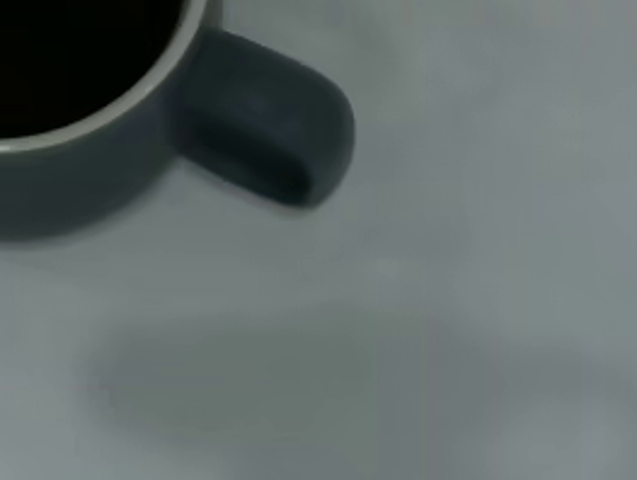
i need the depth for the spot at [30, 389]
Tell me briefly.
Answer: The spot at [30, 389] sits 34.7 centimeters from the camera.
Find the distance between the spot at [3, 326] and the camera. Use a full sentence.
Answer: The estimated depth of the spot at [3, 326] from the camera is 34.8 centimeters.
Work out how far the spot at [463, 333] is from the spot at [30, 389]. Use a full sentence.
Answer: The direct distance between the spot at [463, 333] and the spot at [30, 389] works out to 10.8 centimeters.
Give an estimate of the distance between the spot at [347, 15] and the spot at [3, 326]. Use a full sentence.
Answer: The distance separating the spot at [347, 15] and the spot at [3, 326] is roughly 11.7 centimeters.
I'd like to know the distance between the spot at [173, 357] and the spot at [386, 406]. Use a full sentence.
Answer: The segment joining the spot at [173, 357] and the spot at [386, 406] has a length of 5.4 centimeters.
